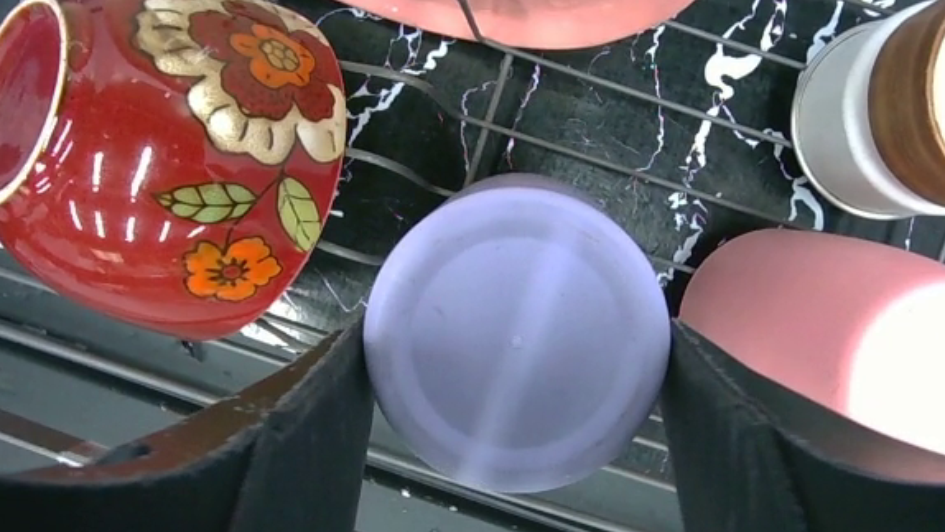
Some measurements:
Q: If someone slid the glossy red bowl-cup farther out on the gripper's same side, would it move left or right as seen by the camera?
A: left
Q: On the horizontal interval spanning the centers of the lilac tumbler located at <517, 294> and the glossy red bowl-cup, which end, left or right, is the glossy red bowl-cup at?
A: left
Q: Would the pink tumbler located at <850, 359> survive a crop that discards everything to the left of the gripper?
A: yes
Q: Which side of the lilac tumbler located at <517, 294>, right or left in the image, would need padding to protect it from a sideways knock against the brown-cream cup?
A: right
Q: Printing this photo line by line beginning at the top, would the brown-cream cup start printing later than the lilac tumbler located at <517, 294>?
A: no
